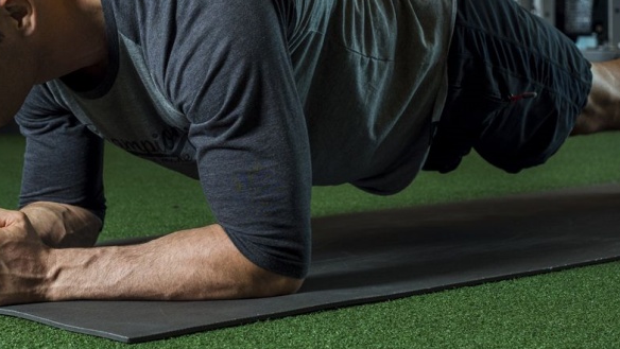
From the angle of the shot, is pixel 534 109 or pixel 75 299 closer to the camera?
pixel 75 299

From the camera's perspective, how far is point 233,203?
1189 mm

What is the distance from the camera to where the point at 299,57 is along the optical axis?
1315 millimetres

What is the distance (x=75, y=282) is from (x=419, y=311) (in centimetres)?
38

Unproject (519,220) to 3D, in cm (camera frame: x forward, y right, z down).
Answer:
(195, 35, 8)

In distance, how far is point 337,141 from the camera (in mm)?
1444

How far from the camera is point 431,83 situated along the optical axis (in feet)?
5.09

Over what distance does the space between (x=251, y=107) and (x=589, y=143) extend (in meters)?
2.60

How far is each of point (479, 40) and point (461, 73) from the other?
2.3 inches

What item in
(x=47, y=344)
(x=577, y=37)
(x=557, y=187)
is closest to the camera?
(x=47, y=344)

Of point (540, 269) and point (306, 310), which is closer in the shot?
point (306, 310)

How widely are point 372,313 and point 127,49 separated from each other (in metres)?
0.39

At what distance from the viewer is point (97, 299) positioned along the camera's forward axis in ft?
4.16

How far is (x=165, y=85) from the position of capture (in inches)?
48.1

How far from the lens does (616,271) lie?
1495 millimetres

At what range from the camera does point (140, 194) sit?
2.39 meters

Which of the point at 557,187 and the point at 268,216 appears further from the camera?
the point at 557,187

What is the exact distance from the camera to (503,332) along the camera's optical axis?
3.79 feet

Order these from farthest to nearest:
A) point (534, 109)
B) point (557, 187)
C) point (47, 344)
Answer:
point (557, 187) → point (534, 109) → point (47, 344)

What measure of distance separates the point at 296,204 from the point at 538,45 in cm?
66

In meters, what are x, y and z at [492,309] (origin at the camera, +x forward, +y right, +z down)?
(1.27, 0.20, 0.15)

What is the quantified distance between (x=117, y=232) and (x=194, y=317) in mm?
741

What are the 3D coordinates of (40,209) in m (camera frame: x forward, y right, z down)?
(1.49, -0.35, 0.05)
